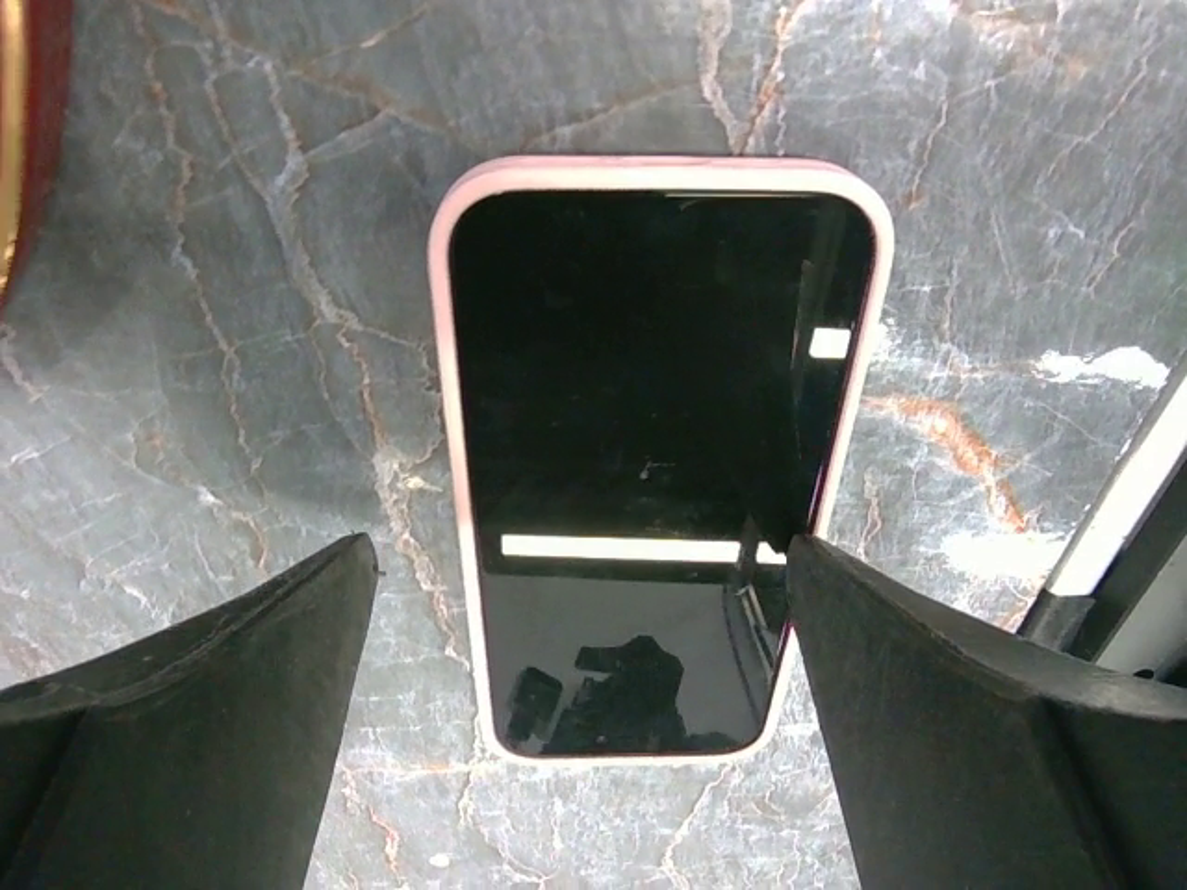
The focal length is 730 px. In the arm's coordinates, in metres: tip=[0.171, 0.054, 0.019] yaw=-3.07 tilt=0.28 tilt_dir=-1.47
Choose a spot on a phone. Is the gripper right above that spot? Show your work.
Phone: pixel (657, 323)
Going straight down, the gripper lands at: (581, 539)
Offset right in the picture ≈ 0.014 m
Offset up in the picture ≈ 0.049 m
Picture right, in the arm's axes = (cos(yaw), sin(yaw)) = (cos(-3.07), sin(-3.07)) = (-0.997, -0.072)
Picture up, in the arm's axes = (-sin(yaw), cos(yaw)) = (0.072, -0.997)
Move = offset right × picture right + offset up × picture up = 0.014 × (-0.997, -0.072) + 0.049 × (0.072, -0.997) = (-0.010, -0.050) m
Goal = tip + move = (0.171, 0.054) + (-0.010, -0.050) = (0.161, 0.004) m
Distance to move = √((-0.010)² + (-0.050)²) = 0.051 m
Lined up (within 0.02 m)? 0.051 ≥ 0.02, so no
